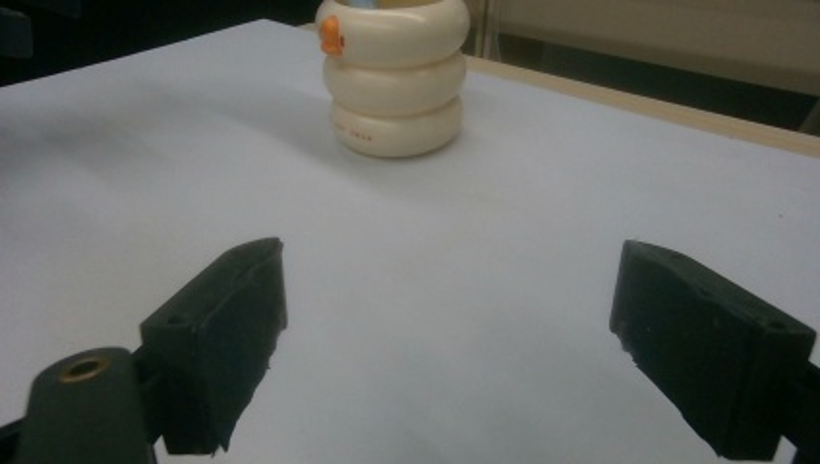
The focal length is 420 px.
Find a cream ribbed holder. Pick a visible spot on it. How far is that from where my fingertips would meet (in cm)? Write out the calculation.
Where the fingertips would meet: at (442, 256), depth: about 11.2 cm
Cream ribbed holder: at (391, 43), depth: about 25.4 cm
Forward = object depth - fingertip depth = 25.4 - 11.2 = 14.2 cm
Right of the fingertips: about -2.0 cm
Down from the fingertips: about -12.0 cm
Distance = sqrt(forward^2 + right^2 + down^2) = sqrt(14.2^2 + (-2.0)^2 + (-12.0)^2) = 18.7 cm
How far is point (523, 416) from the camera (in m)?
0.17
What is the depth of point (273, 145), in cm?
32.9
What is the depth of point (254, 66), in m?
0.46
